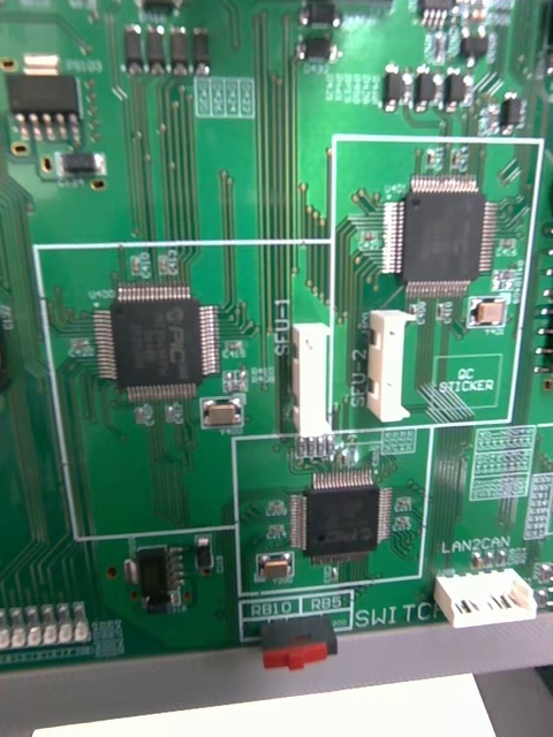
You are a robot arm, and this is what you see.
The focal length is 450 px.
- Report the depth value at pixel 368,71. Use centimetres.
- Approximately 4.8 cm.
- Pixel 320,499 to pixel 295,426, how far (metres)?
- Approximately 0.010 m.
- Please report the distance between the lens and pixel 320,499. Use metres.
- Approximately 0.059 m.
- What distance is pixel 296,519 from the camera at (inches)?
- Approximately 2.4 in.
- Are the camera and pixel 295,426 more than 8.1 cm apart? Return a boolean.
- False
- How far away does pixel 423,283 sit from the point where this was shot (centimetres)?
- Approximately 5.4 cm.
